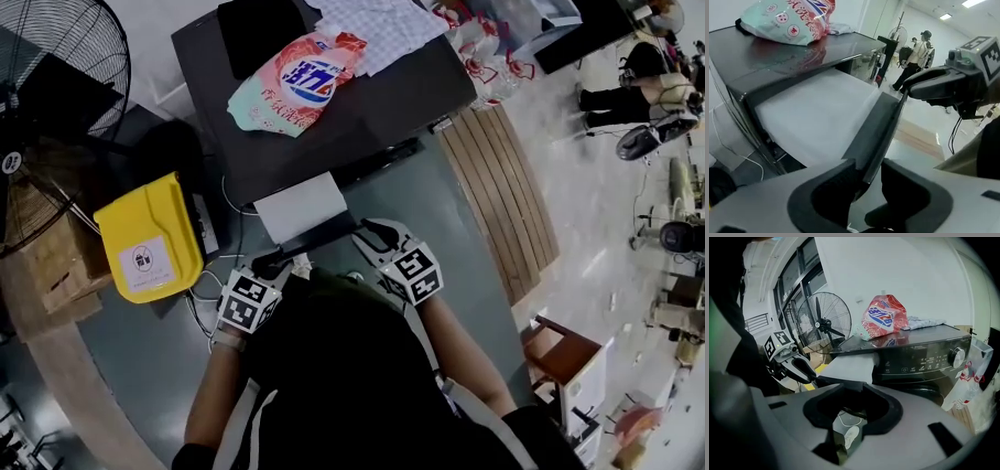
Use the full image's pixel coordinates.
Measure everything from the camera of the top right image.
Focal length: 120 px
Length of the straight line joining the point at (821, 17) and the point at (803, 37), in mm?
82 mm.
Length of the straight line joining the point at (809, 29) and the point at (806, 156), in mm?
240 mm.
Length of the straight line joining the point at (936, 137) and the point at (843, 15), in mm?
2259 mm.
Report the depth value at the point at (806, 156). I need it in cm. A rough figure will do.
13 cm.
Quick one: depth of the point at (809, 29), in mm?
200 mm.
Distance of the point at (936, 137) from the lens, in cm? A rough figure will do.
165 cm.
